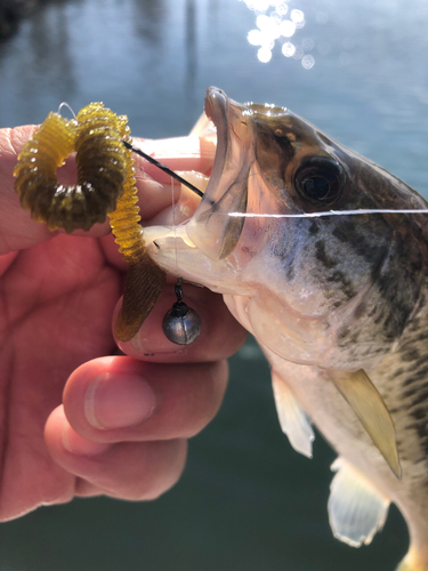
**Question:** Identify whichever of point x=357, y=224 and the soft plastic lure near x=91, y=196 lies farther from the camera.
**Answer:** point x=357, y=224

**Question:** Could you estimate how far point x=352, y=240 is from the camera? (in centimeters)
**Answer:** 15.0 cm

**Question:** Say the depth of point x=200, y=265. (in centimeters)
**Answer:** 14.2 cm

**Question:** What's the z-distance of point x=232, y=175 from the camera? (in centimeters)
**Answer:** 13.8 cm

